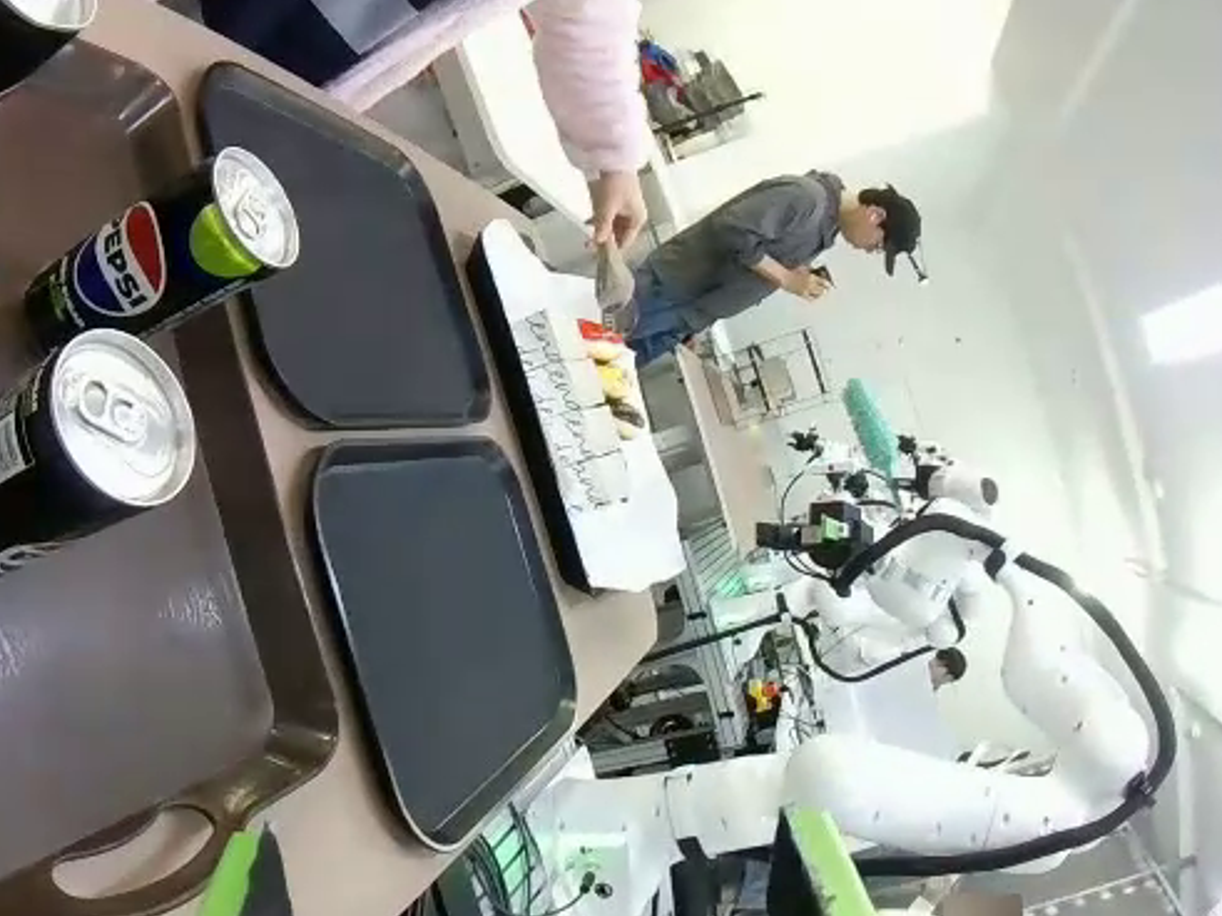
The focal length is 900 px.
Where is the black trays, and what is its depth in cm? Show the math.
Position in the image: (439, 626)
Opposite edges: (398, 445), (499, 804)
Apparent span = sqrt((499 - 398)^2 + (804 - 445)^2) = 373 px
True span: about 26.4 cm
Distance = focal length * true span / apparent span = 900 * 26.4 / 373 = 63.7 cm
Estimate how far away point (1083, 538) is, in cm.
349.0
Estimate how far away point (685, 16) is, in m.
3.43
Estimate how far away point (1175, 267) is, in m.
2.56
